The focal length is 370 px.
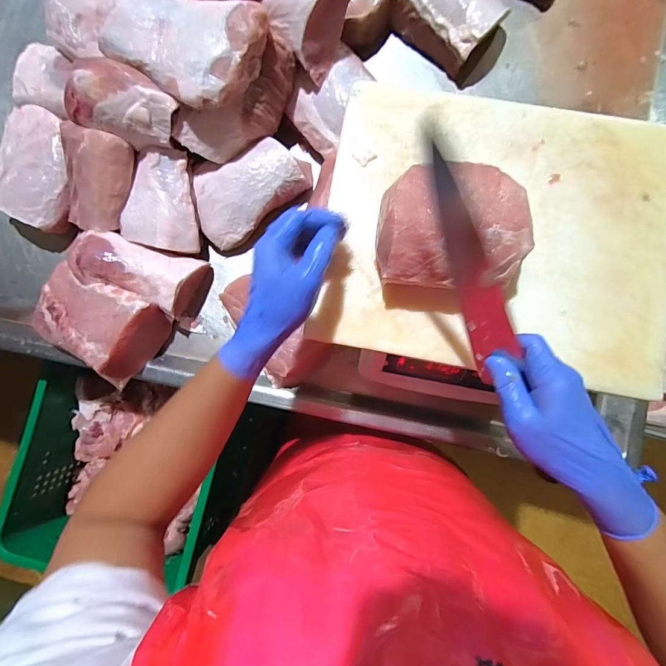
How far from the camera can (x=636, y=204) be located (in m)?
0.394

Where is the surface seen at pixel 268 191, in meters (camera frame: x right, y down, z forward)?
(-0.093, -0.205, 0.544)

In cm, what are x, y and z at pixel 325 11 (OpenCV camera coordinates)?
(-0.9, -41.2, 48.3)

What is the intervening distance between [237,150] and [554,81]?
0.502 meters

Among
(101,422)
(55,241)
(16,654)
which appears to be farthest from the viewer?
(101,422)

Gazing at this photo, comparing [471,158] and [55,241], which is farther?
[55,241]

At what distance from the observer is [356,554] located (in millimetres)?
228

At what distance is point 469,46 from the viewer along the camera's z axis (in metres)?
0.540

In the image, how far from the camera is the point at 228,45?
1.500 feet

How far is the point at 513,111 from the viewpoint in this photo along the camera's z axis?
16.11 inches

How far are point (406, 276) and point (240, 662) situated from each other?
0.298 metres

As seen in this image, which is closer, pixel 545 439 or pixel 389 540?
pixel 389 540

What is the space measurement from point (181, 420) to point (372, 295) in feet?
0.730

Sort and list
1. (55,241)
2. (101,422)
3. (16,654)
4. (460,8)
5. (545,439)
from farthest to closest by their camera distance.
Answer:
1. (101,422)
2. (55,241)
3. (460,8)
4. (545,439)
5. (16,654)

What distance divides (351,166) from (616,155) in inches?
11.27

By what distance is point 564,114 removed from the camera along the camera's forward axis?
40.6cm

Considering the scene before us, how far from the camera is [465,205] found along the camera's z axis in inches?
10.78

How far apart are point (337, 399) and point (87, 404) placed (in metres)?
0.498

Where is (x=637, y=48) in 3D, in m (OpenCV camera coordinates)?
(0.473, -0.440, 0.573)

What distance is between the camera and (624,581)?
0.309m

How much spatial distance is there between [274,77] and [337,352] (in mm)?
390

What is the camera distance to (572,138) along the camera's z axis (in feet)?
1.317

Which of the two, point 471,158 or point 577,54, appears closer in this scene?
point 471,158
